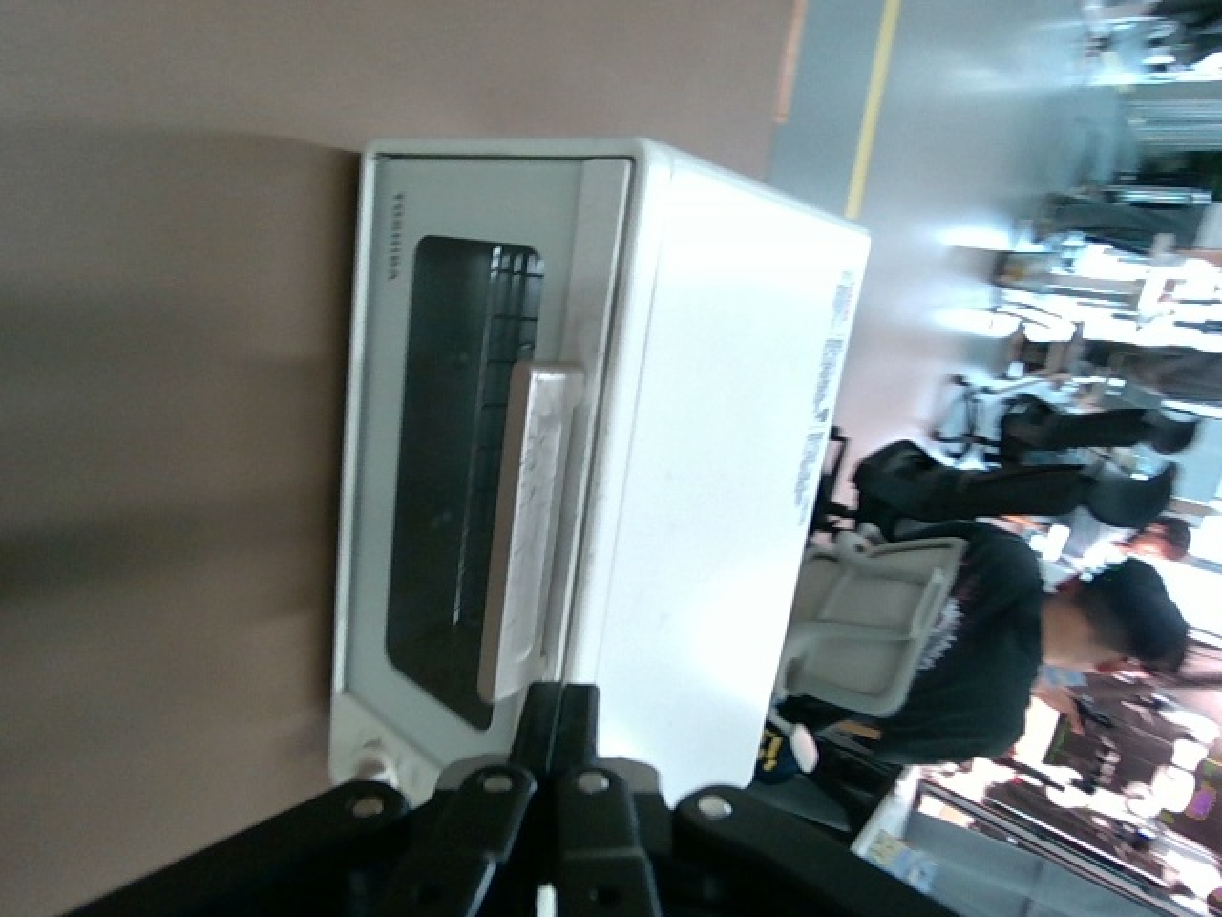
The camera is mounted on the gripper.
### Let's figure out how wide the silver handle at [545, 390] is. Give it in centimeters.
about 2.4 cm

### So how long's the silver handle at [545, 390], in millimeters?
about 130 mm

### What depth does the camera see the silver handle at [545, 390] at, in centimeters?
about 26.4 cm

